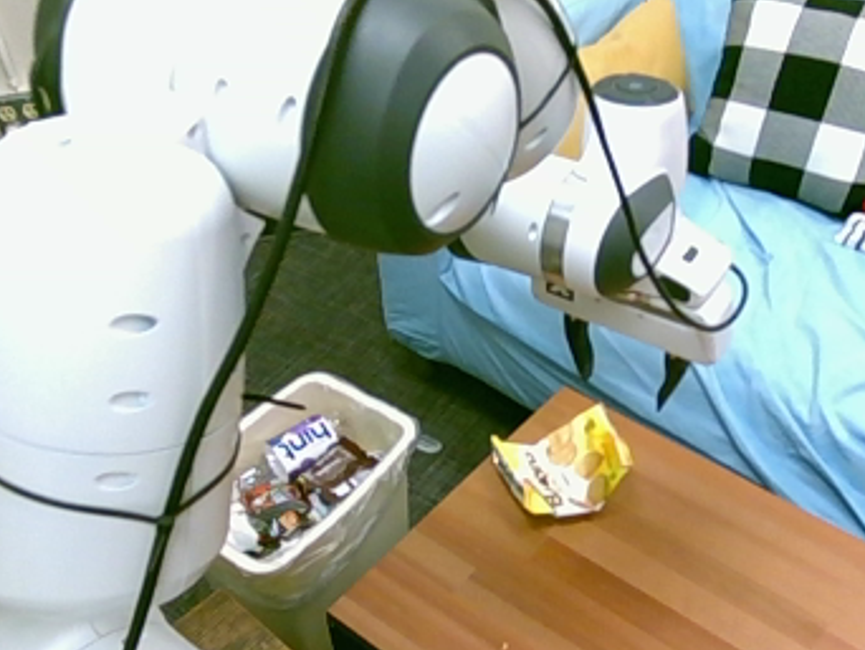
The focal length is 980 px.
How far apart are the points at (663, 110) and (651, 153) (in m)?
0.033
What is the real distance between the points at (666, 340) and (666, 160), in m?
0.194
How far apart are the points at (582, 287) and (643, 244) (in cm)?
5.6
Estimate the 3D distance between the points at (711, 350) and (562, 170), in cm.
23.5
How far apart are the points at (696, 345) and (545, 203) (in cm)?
23.4
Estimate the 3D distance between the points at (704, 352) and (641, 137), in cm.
22.9
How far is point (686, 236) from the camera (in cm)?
86.3
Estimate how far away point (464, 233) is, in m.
0.783
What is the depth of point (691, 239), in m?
0.863
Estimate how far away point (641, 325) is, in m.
0.923
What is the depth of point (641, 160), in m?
0.746
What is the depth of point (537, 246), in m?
0.754
